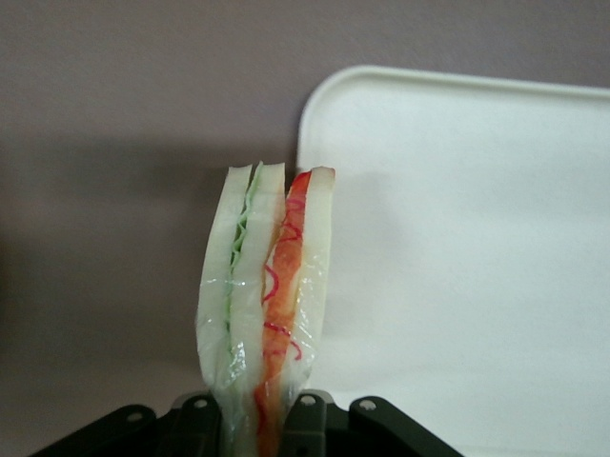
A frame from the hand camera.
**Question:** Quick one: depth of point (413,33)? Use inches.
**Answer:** Depth: 7.7 inches.

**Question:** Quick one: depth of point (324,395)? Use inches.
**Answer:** Depth: 4.7 inches.

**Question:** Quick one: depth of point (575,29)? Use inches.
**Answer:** Depth: 7.7 inches.

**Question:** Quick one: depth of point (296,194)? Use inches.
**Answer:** Depth: 5.7 inches.

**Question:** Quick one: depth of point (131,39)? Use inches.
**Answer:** Depth: 7.7 inches.

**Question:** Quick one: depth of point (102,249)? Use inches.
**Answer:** Depth: 9.0 inches.

